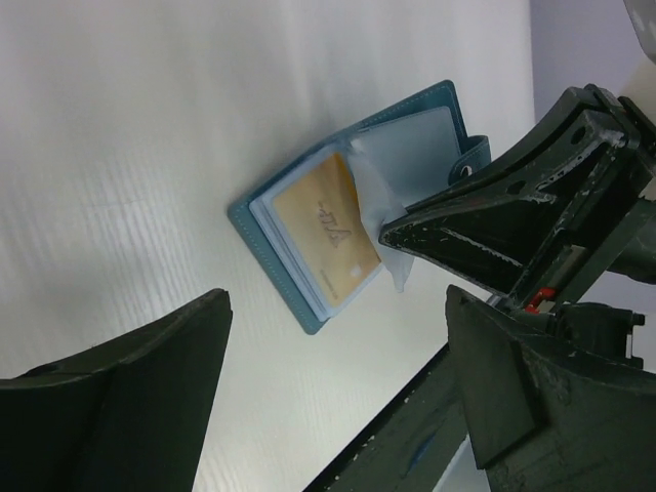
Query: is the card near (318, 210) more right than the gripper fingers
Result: no
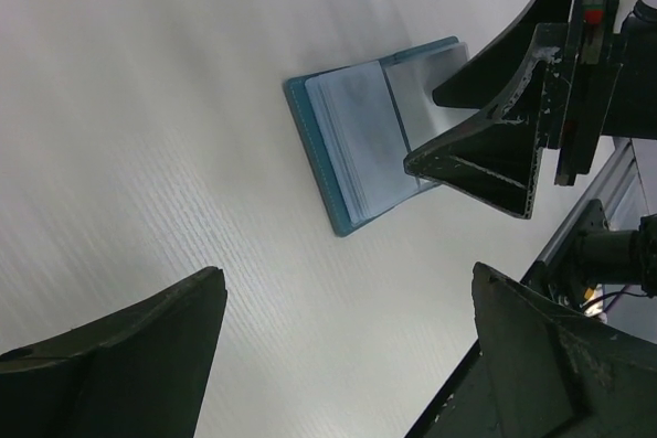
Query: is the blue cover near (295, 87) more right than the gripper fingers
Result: no
